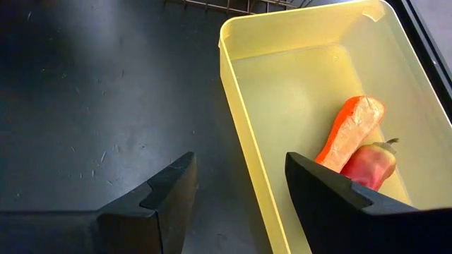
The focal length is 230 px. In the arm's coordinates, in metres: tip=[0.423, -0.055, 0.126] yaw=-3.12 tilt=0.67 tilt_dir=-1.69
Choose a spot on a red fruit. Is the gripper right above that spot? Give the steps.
Red fruit: pixel (371, 164)
Going straight down, the gripper lands at: (221, 180)
Error right in the image ≈ 0.143 m
Error up in the image ≈ 0.014 m
Image right, in the arm's axes = (cos(yaw), sin(yaw)) = (cos(-3.12), sin(-3.12)) = (-1.000, -0.022)
Image up, in the arm's axes = (-sin(yaw), cos(yaw)) = (0.022, -1.000)
Move = error right × image right + error up × image up = 0.143 × (-1.000, -0.022) + 0.014 × (0.022, -1.000) = (-0.143, -0.017) m
New position = tip + move = (0.423, -0.055) + (-0.143, -0.017) = (0.280, -0.072) m
Length of the move = √((-0.143)² + (-0.017)²) = 0.144 m
Lined up (within 0.02 m)? 0.144 ≥ 0.02, so no
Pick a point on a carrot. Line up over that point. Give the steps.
Carrot: pixel (352, 128)
Going straight down, the gripper lands at: (221, 180)
Error right in the image ≈ 0.130 m
Error up in the image ≈ 0.049 m
Image right, in the arm's axes = (cos(yaw), sin(yaw)) = (cos(-3.12), sin(-3.12)) = (-1.000, -0.022)
Image up, in the arm's axes = (-sin(yaw), cos(yaw)) = (0.022, -1.000)
Move = error right × image right + error up × image up = 0.130 × (-1.000, -0.022) + 0.049 × (0.022, -1.000) = (-0.129, -0.052) m
New position = tip + move = (0.423, -0.055) + (-0.129, -0.052) = (0.294, -0.107) m
Length of the move = √((-0.129)² + (-0.052)²) = 0.139 m
Lined up before the move (within 0.02 m)? 0.139 ≥ 0.02, so no
